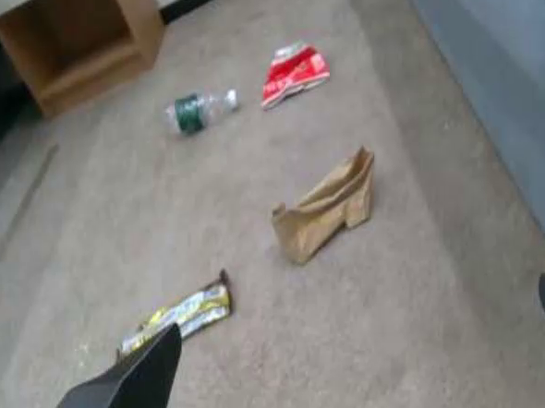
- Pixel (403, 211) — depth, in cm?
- 67.7 cm
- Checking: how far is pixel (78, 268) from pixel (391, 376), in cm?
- 69.6 cm
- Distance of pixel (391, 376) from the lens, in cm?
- 51.5 cm
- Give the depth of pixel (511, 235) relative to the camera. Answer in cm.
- 56.4 cm
